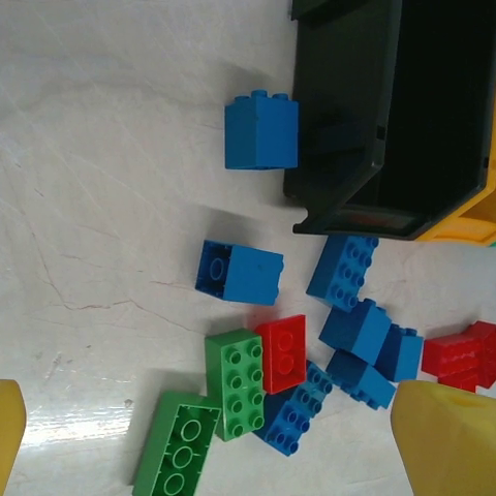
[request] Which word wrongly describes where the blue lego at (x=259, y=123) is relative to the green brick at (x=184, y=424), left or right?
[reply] Left
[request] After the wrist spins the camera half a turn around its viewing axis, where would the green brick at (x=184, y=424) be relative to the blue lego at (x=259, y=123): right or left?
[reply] Right
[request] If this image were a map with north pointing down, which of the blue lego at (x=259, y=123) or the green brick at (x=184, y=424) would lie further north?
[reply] The green brick
